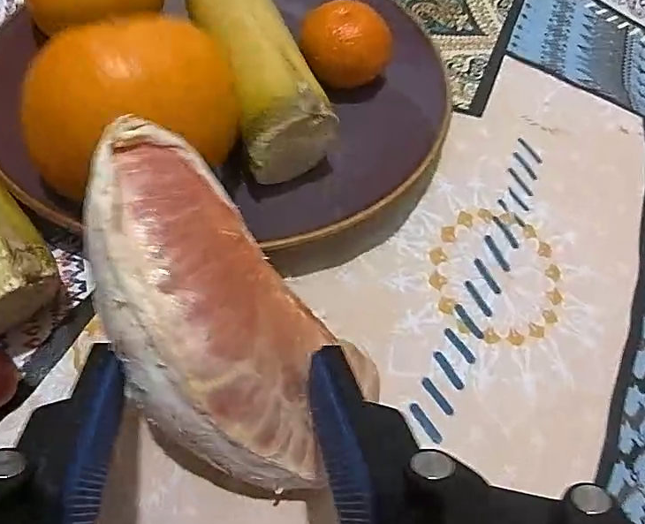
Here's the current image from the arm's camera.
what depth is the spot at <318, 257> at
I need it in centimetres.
17.7 centimetres.
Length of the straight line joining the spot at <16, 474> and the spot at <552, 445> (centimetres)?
15.4 centimetres.
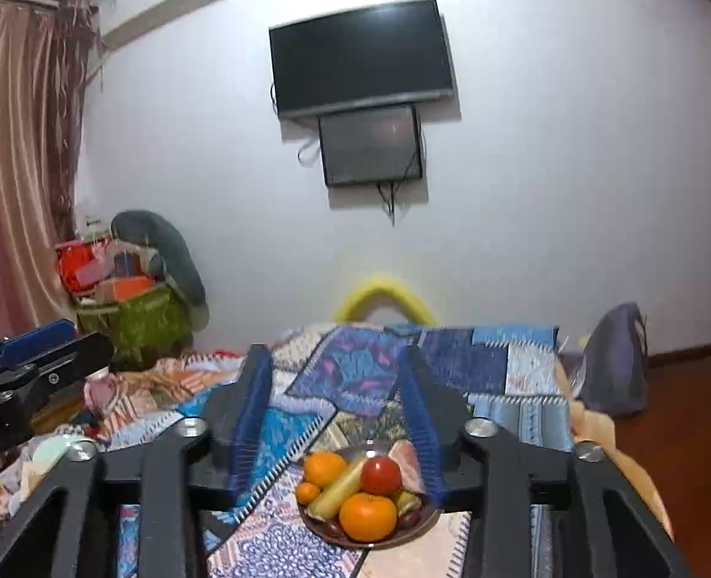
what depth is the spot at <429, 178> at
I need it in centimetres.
144.4 centimetres.
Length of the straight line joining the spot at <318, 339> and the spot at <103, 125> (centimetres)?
192.2 centimetres.
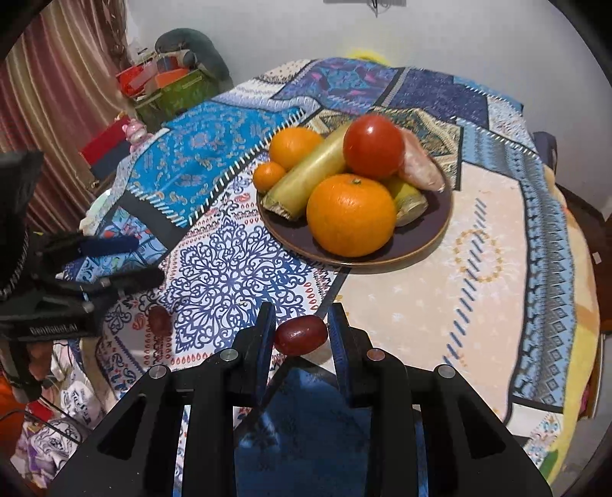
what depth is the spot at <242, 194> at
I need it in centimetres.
24.4 centimetres.
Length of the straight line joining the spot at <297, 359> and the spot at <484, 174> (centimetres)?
30.4 centimetres.
